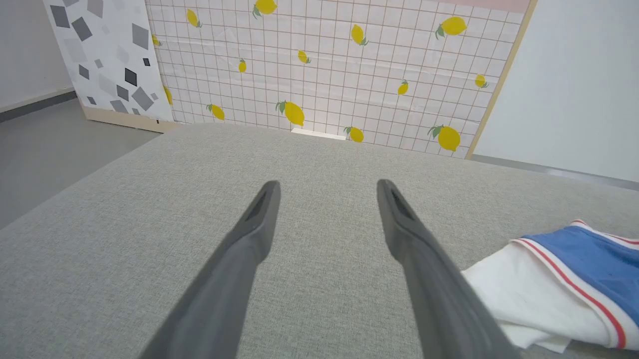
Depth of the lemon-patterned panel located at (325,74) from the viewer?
87.1 centimetres from the camera.

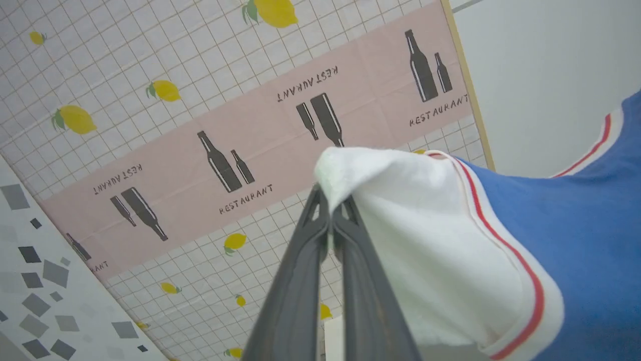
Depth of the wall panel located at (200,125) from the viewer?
64.6 centimetres from the camera.

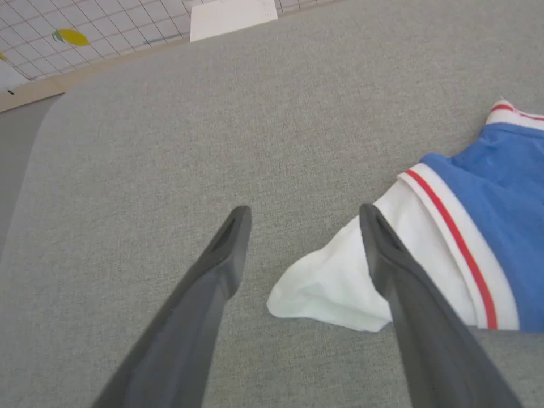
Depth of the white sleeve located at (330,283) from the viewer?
15.7 centimetres from the camera.

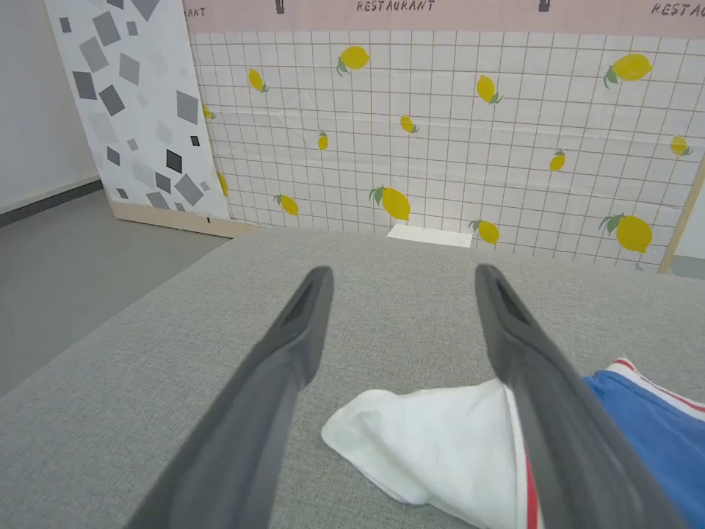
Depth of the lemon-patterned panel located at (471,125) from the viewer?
80.7 centimetres from the camera.

